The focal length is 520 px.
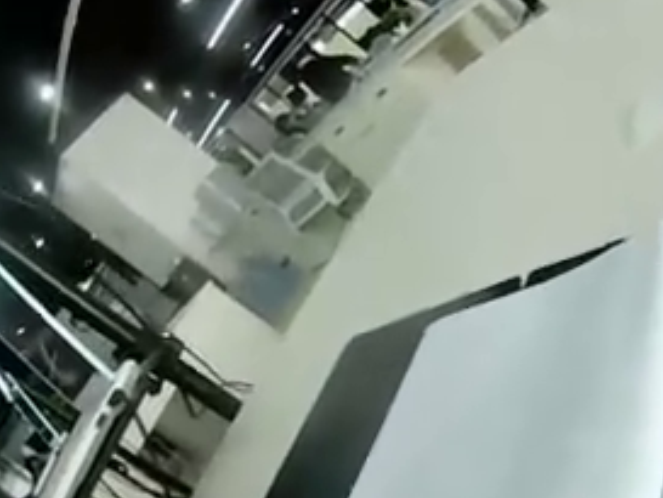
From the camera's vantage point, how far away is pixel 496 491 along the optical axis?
179 mm

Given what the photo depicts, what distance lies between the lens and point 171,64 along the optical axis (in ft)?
15.943

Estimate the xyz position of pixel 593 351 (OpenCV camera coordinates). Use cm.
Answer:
(10.9, 3.7, 19.1)

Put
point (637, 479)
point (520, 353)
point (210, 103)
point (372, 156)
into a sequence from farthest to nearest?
point (210, 103)
point (372, 156)
point (520, 353)
point (637, 479)

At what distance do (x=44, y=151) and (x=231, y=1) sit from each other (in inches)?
91.81

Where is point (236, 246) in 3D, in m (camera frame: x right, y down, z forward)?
(-0.767, -0.035, 4.161)

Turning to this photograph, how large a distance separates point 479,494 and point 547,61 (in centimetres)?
55.3

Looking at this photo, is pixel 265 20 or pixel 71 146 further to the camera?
pixel 265 20

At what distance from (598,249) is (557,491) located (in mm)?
142

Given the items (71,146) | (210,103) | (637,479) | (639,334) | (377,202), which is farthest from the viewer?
(210,103)

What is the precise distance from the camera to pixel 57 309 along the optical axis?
442 mm

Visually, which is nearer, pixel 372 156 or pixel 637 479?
pixel 637 479

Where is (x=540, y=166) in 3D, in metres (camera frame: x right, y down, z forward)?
(0.161, -0.072, 0.380)

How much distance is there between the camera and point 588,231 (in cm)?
26.6

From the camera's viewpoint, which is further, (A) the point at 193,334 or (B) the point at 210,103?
(B) the point at 210,103

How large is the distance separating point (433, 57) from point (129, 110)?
10.650ft

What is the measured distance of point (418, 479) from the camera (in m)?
0.225

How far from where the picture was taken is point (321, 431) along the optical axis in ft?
1.160

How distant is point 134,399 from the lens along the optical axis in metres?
0.460

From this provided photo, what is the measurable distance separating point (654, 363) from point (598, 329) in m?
0.042

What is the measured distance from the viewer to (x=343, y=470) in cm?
29.1

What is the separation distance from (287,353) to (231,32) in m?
5.084

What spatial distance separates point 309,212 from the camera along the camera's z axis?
3.398 meters
